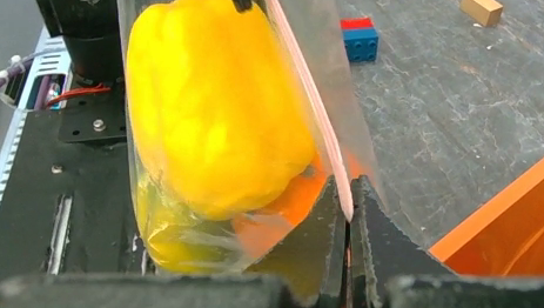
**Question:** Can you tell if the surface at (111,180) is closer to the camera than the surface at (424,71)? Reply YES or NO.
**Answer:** YES

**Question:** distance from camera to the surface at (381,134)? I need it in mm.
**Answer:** Close to 485 millimetres.

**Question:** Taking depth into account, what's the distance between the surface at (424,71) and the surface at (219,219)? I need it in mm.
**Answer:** Straight line: 405 millimetres.

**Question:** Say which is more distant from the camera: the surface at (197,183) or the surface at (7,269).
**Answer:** Farther: the surface at (7,269)

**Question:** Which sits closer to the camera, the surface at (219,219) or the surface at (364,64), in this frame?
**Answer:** It looks like the surface at (219,219) is nearer.

